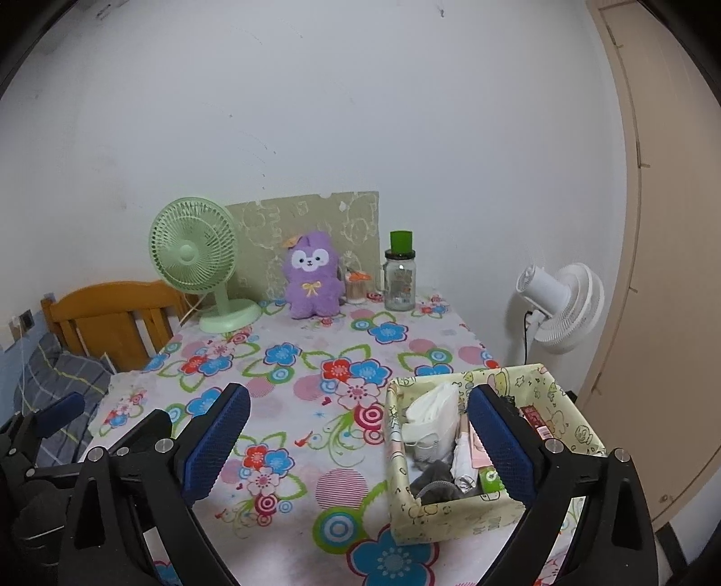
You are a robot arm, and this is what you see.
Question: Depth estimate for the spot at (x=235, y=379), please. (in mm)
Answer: 445 millimetres

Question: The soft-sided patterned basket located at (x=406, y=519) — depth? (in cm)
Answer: 15.0 centimetres

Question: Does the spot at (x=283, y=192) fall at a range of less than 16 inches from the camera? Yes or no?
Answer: no

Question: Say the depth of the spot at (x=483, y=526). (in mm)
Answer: 170 millimetres

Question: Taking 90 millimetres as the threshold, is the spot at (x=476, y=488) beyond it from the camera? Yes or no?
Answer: yes

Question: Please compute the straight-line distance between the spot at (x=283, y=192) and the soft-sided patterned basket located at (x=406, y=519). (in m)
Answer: 0.721 metres

